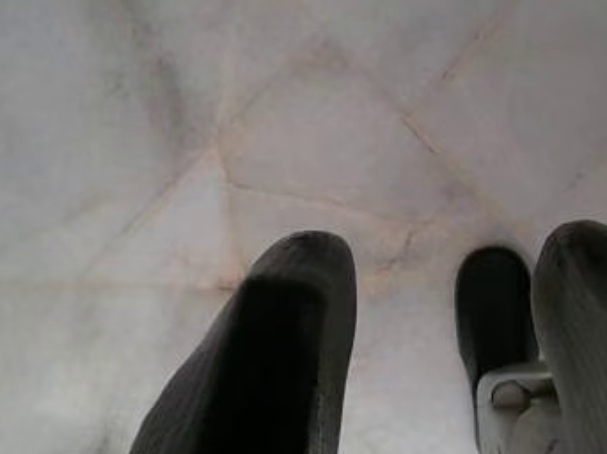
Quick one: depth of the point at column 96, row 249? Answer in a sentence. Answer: Its depth is about 73.4 cm.
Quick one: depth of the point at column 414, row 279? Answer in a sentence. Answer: Its depth is about 66.2 cm.
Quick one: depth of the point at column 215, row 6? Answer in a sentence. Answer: Its depth is about 69.0 cm.
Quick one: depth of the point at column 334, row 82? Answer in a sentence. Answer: Its depth is about 66.9 cm.
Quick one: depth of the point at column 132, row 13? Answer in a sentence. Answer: Its depth is about 71.0 cm.
